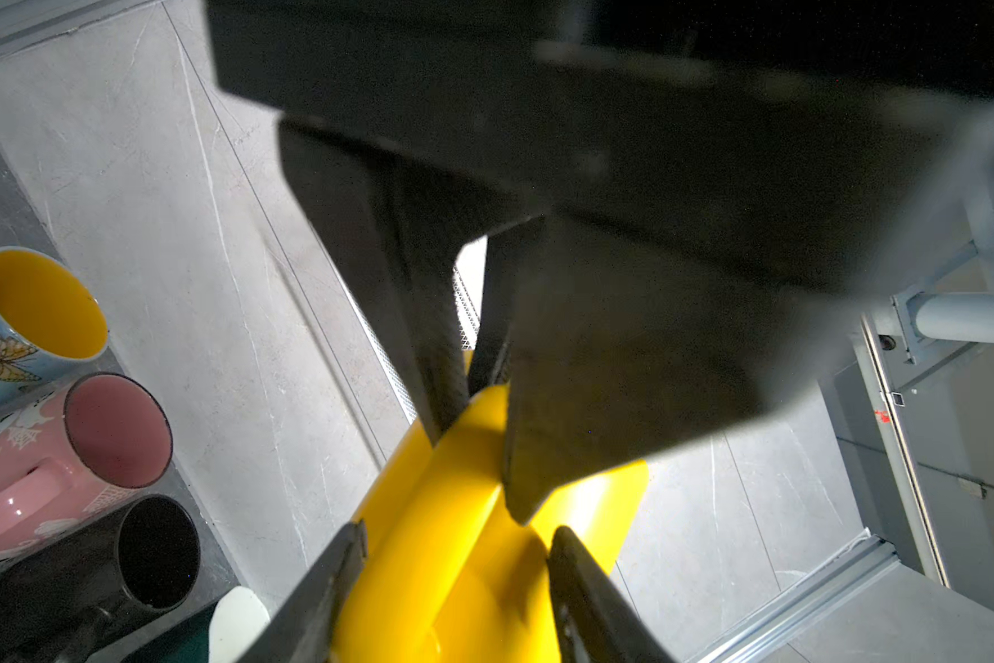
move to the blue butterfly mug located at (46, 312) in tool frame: 32 cm left, 4 cm down and 21 cm forward.
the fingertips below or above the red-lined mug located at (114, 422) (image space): Below.
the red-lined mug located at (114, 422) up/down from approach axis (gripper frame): 11 cm down.
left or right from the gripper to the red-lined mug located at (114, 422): Left.
